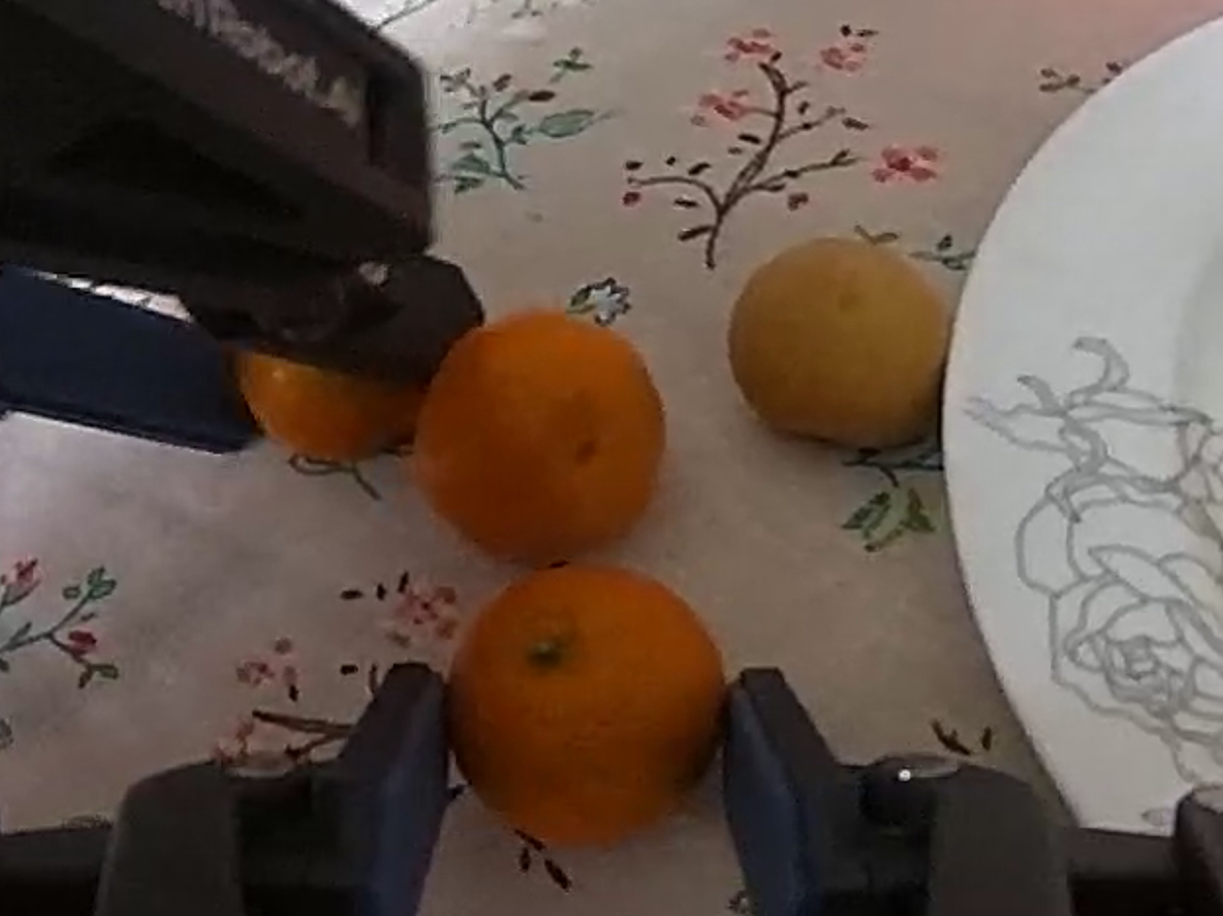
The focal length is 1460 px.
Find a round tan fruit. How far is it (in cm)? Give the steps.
Position in the image: (834, 339)
Endpoints: (727, 329), (946, 358)
Span in pixels = √((946 − 727)² + (358 − 329)²) = 221 px
Actual span ≈ 3.0 cm
Depth = focal length × actual span ÷ span in pixels = 1460 × 3.0 ÷ 221 = 19.8 cm
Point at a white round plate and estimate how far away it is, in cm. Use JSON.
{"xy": [1147, 529], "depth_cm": 16.7}
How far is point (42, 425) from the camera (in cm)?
24.0
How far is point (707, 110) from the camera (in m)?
0.25
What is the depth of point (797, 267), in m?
0.20
